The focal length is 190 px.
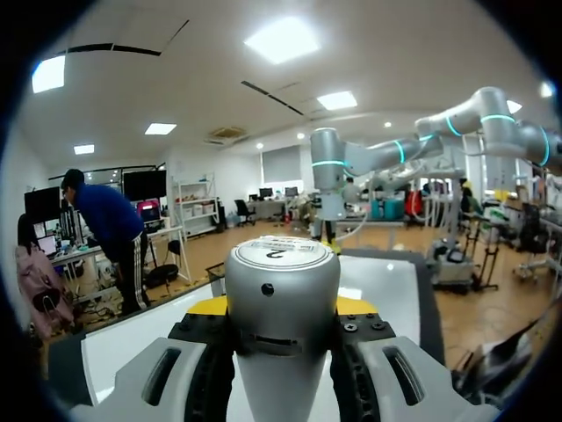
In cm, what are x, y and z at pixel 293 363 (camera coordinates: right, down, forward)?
(0.4, 6.7, 6.6)

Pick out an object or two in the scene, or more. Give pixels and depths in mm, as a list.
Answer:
- probe (283, 290): 65 mm

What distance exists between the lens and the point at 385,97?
8.041 feet

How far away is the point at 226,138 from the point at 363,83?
12.077ft

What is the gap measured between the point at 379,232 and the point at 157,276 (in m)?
3.910

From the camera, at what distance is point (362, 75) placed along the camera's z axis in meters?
1.900

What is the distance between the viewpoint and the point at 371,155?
52.2cm

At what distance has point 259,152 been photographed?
5934mm

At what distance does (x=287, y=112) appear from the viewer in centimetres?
337.1

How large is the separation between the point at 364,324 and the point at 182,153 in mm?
5483

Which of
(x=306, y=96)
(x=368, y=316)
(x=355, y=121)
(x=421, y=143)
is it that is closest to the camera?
(x=368, y=316)

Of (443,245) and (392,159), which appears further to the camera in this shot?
(443,245)

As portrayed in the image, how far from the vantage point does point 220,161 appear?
205.52 inches

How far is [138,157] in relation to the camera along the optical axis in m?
4.133

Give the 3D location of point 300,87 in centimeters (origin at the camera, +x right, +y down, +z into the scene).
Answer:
(23.3, -200.6, 235.3)

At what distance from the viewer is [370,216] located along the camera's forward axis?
157.5 cm

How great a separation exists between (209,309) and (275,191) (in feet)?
19.196

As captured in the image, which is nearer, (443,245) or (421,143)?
(421,143)
